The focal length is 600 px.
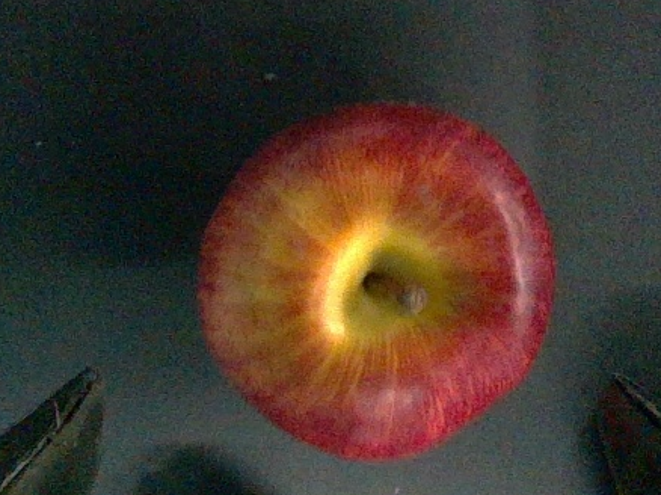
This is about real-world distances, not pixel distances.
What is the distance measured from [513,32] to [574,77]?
23mm

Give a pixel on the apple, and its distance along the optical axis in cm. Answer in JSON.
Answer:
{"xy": [379, 279], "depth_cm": 11.4}

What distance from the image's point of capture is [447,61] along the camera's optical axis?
7.38 inches

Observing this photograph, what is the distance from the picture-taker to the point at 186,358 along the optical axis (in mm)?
170

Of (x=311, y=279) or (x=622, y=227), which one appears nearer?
(x=311, y=279)

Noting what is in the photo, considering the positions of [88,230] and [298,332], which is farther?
[88,230]

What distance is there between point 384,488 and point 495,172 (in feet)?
0.339

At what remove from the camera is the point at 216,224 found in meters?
0.116

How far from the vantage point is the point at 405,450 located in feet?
0.375

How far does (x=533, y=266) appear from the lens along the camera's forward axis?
4.50 inches

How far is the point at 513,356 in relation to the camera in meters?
0.114

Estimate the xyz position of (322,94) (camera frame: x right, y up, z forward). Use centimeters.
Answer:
(-0.3, 4.6, 18.2)

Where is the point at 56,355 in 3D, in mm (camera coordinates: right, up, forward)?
(-78, -31, 167)

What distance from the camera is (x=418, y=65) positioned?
0.186m

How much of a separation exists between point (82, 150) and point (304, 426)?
111 millimetres

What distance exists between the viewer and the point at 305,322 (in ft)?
0.359

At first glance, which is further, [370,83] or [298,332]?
[370,83]

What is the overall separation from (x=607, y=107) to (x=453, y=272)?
112mm
